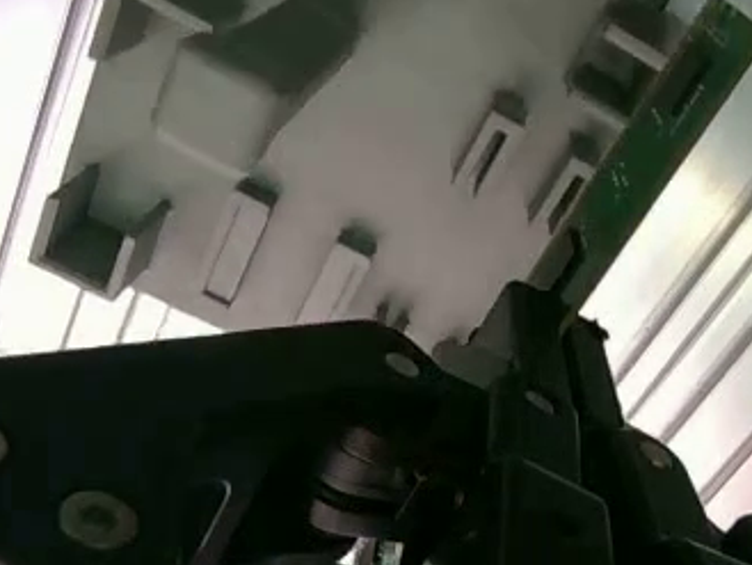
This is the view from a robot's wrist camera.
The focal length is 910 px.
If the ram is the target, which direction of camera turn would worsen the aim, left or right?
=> left
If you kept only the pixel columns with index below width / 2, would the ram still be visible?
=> no
